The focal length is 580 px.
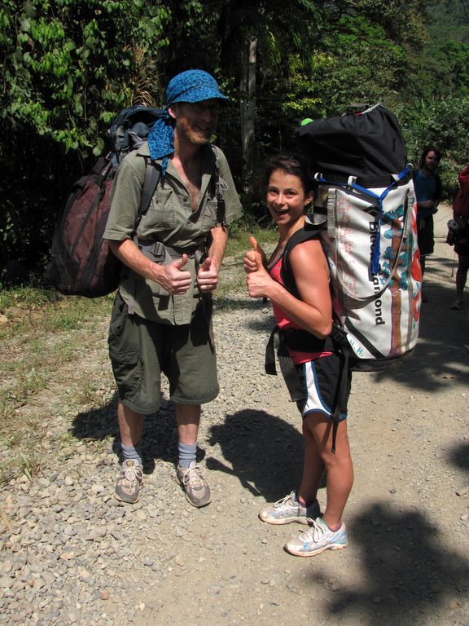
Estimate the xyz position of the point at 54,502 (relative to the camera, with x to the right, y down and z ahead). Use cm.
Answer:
(-98, 103, 319)

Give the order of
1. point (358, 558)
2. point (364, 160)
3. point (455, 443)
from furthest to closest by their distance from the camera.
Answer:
1. point (455, 443)
2. point (358, 558)
3. point (364, 160)

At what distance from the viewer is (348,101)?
63.7ft

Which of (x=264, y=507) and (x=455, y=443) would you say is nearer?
(x=264, y=507)

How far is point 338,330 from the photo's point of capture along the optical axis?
2453mm

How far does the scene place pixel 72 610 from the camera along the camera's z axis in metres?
2.53

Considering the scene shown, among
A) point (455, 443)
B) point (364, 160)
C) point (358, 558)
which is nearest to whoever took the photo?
point (364, 160)

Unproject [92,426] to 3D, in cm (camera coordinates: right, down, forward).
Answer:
(-98, 78, 400)

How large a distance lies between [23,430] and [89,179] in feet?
6.20

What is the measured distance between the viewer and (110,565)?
279 cm

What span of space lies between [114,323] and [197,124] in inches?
41.9

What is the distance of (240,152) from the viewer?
14.9 meters

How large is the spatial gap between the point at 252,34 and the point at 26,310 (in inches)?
309

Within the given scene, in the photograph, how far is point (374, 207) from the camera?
2217mm

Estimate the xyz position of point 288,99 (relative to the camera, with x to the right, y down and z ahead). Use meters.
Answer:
(1.52, -5.96, 16.33)

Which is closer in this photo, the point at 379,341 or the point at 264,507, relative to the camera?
the point at 379,341

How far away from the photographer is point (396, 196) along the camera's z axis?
7.36 ft

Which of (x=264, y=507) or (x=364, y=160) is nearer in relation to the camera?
(x=364, y=160)

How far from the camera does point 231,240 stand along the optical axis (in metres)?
11.6

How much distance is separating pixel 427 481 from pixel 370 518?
54cm

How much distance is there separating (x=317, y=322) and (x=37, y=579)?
1.74 metres

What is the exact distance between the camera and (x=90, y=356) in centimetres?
527

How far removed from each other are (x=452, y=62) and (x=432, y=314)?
32387 mm
